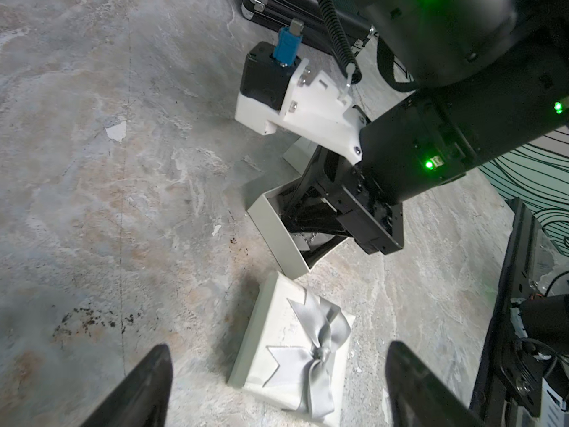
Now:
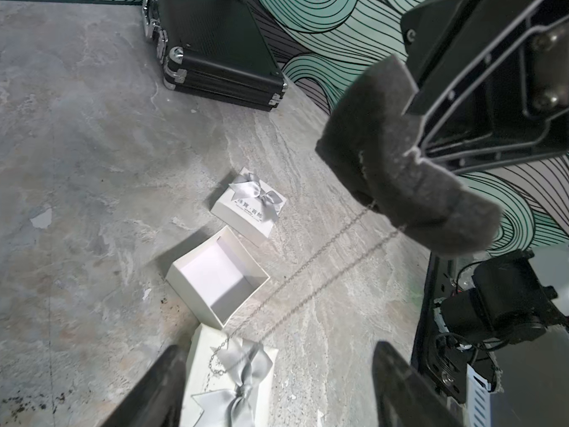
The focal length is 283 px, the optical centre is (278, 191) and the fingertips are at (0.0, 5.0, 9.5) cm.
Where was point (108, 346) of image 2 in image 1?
[176, 276]
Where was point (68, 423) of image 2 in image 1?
[136, 346]
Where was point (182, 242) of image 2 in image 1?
[251, 183]
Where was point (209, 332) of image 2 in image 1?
[285, 282]
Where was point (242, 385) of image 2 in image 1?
[320, 347]
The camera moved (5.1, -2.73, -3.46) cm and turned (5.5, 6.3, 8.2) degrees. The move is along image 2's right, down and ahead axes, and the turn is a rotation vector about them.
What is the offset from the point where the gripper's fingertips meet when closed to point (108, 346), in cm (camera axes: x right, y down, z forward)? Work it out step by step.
Same point in image 1: (176, 276)
Lens distortion: small
With the camera's turn undone = (176, 276) rotated by (-5.5, -6.3, -8.2) degrees = (151, 329)
Disparity in x = 151 - 108 = 43 px
Pixels from centre = 151 - 278 = -127 px
Depth = (focal length × move right - pixels from centre × move ahead) / disparity = (283 × 5.1 - (-127) × (-3.46)) / 43 = (1443.3 - 439.42) / 43 = 1003.88 / 43 = 23.3 cm
Right of the camera ≈ -14.1 cm
Down from the camera ≈ 12.0 cm
From the fingertips = (right, down, depth) - fingertips = (-14.1, 12.0, 23.3) - (0.0, 5.0, 9.5) = (-14.1, 7.0, 13.8) cm
Between the fingers? no
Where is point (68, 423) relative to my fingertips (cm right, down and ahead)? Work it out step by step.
Same point in image 1: (136, 346)
Lens distortion: small
With the camera's turn undone = (136, 346) rotated by (-5.5, -6.3, -8.2) degrees = (113, 419)
Disparity in x = 113 - 68 = 45 px
Pixels from centre = 113 - 278 = -165 px
Depth = (focal length × move right - pixels from centre × move ahead) / disparity = (283 × 5.1 - (-165) × (-3.46)) / 45 = (1443.3 - 570.9) / 45 = 872.4 / 45 = 19.4 cm
Right of the camera ≈ -14.5 cm
Down from the camera ≈ 15.0 cm
From the fingertips = (right, down, depth) - fingertips = (-14.5, 15.0, 19.4) - (0.0, 5.0, 9.5) = (-14.5, 10.0, 9.9) cm
Between the fingers? no
